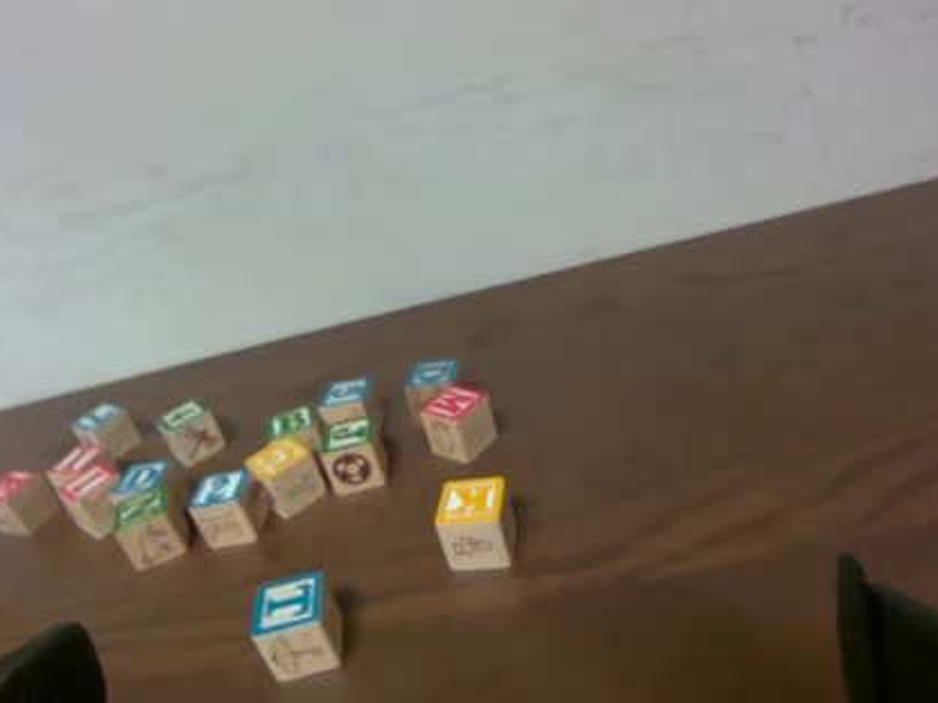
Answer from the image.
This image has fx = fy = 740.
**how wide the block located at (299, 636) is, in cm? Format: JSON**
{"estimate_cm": 3.7}

